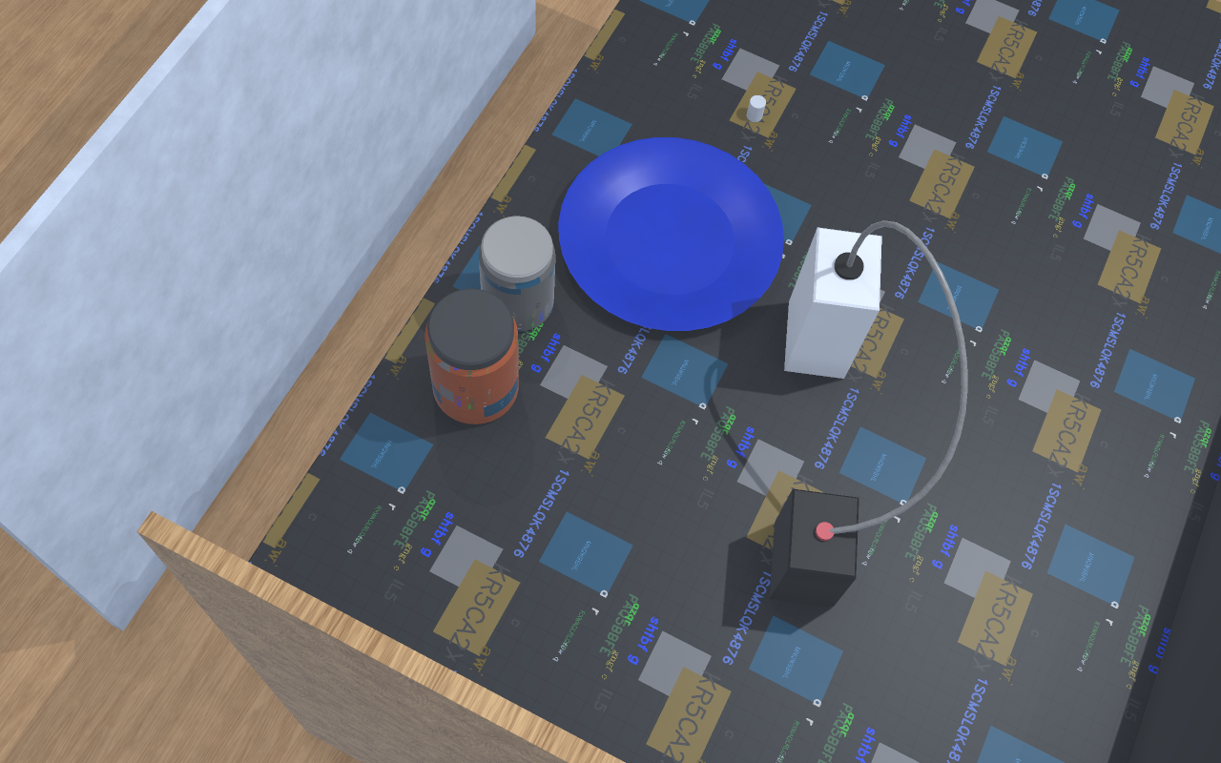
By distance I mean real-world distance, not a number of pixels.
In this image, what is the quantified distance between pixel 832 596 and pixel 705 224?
0.452 meters

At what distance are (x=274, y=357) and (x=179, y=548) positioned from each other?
950 mm

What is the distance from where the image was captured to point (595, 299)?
1396 mm

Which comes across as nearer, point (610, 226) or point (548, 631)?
point (548, 631)

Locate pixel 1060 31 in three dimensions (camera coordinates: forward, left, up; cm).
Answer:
(161.9, -56.2, 43.7)

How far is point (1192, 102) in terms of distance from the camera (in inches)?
62.36

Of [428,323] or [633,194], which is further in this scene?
[633,194]

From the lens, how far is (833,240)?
1.282 meters

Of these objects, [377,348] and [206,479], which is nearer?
[206,479]

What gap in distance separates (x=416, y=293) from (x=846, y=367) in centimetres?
98.2

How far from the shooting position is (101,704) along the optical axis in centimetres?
184.5

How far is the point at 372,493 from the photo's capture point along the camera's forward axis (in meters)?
1.309

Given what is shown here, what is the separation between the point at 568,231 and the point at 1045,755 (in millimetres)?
725

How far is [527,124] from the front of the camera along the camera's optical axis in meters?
2.314

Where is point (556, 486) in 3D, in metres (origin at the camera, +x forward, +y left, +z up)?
(1.324, 0.055, -0.108)

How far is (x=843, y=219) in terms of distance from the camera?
1482 millimetres

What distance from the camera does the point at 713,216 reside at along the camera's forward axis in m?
1.469
